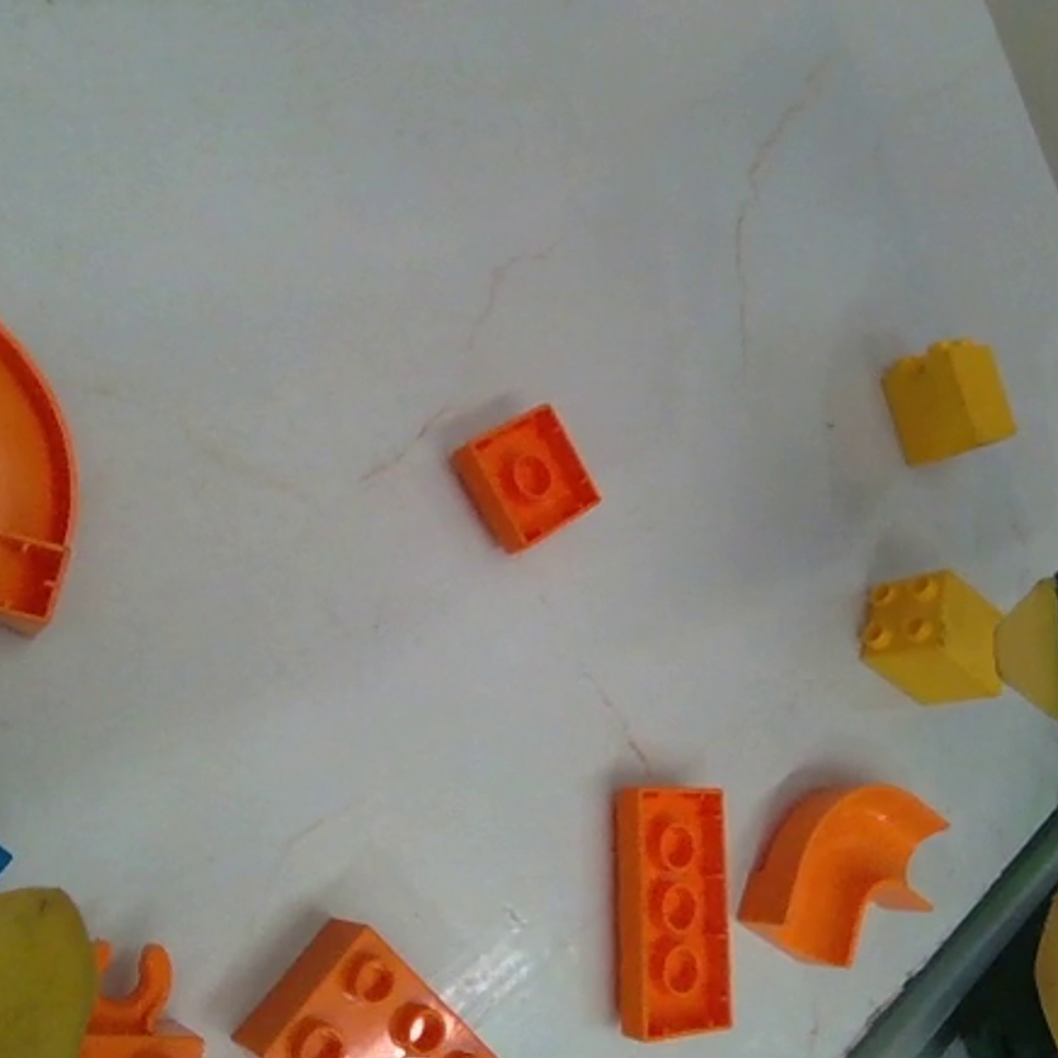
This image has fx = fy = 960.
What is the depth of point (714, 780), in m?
0.29
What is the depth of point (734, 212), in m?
0.35
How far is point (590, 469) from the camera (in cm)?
28.6
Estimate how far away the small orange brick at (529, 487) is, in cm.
26.5
